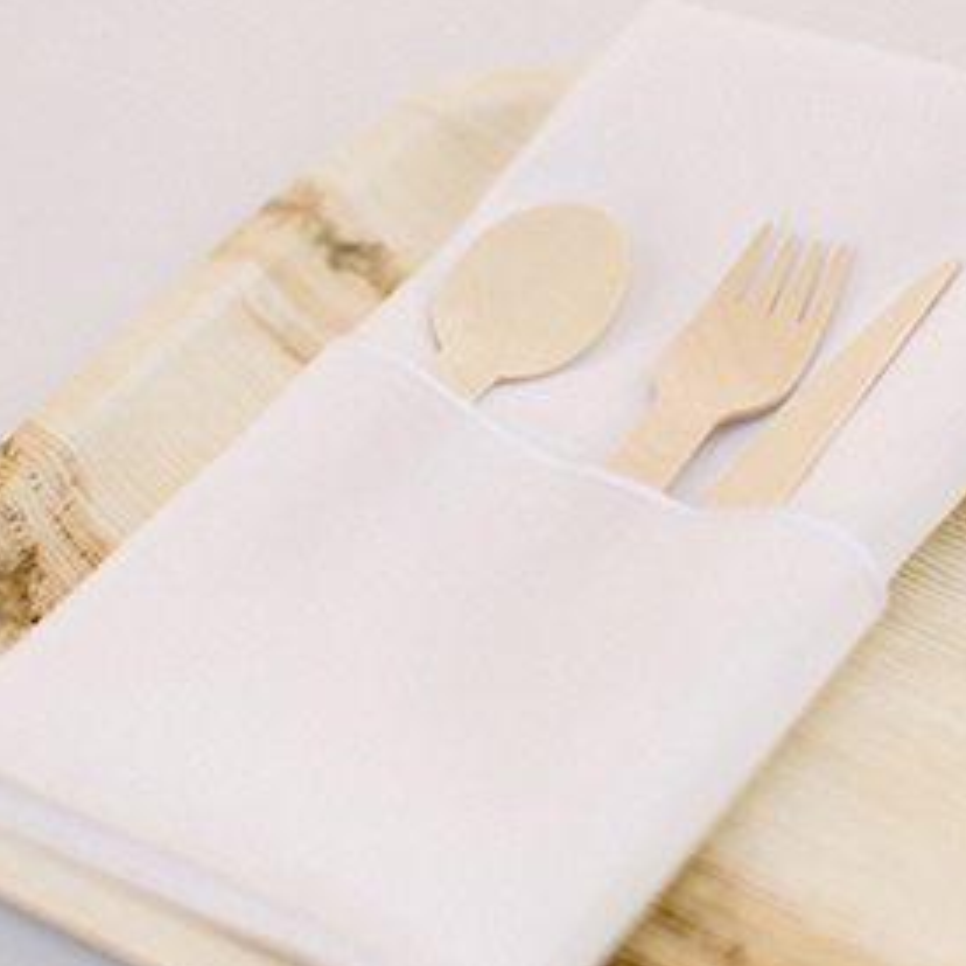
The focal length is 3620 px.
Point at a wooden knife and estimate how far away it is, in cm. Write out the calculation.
Location: (824, 400)
Endpoints: (729, 505), (957, 257)
Apparent span = sqrt((957 - 729)^2 + (505 - 257)^2) = 337 px
Actual span: about 5.7 cm
Depth = focal length * actual span / apparent span = 3620 * 5.7 / 337 = 61.2 cm
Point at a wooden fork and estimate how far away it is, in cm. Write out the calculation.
Location: (736, 355)
Endpoints: (631, 474), (838, 246)
Apparent span = sqrt((838 - 631)^2 + (474 - 246)^2) = 308 px
Actual span: about 5.3 cm
Depth = focal length * actual span / apparent span = 3620 * 5.3 / 308 = 62.3 cm
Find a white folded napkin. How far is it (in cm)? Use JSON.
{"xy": [519, 589], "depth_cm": 58.8}
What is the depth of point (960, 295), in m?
0.632
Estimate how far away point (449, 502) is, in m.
0.604
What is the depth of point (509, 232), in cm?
65.3
